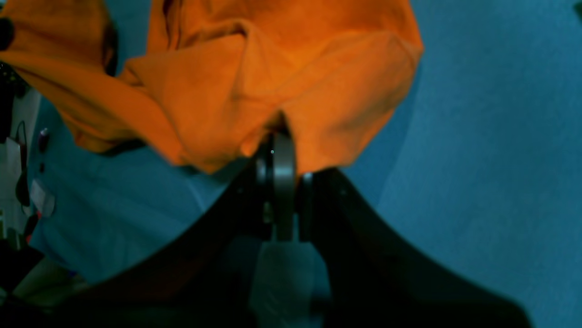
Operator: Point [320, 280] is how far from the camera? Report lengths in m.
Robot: 0.180 metres.
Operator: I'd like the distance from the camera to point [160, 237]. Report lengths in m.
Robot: 0.285 metres.
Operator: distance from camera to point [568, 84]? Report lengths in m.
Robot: 0.114 metres.
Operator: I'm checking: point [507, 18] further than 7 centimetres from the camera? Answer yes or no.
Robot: Yes.
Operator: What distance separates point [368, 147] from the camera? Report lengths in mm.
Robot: 163 millimetres.
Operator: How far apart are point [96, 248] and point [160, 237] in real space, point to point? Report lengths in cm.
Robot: 18.6 centimetres.
